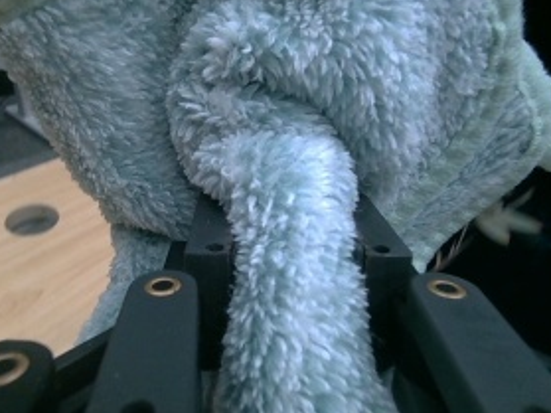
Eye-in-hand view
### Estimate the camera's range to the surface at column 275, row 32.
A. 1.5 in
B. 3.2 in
B. 3.2 in

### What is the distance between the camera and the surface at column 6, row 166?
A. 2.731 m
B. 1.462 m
B. 1.462 m

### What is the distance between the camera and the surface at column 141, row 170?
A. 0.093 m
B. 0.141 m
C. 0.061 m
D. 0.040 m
A. 0.093 m

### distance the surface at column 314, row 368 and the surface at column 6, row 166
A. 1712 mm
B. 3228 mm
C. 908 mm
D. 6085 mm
A. 1712 mm

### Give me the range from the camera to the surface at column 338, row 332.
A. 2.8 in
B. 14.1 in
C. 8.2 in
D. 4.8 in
A. 2.8 in

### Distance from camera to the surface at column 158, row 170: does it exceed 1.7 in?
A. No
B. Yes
B. Yes

